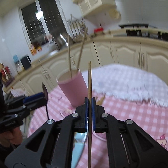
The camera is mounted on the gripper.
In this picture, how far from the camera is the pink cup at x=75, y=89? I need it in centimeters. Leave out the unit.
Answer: 23.0
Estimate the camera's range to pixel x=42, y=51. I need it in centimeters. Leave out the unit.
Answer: 140.5
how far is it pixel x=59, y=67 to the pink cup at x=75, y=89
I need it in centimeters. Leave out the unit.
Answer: 98.6
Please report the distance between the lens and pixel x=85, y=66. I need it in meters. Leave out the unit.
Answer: 1.291
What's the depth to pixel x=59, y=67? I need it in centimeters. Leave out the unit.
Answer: 112.1
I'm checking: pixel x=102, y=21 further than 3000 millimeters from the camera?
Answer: No.
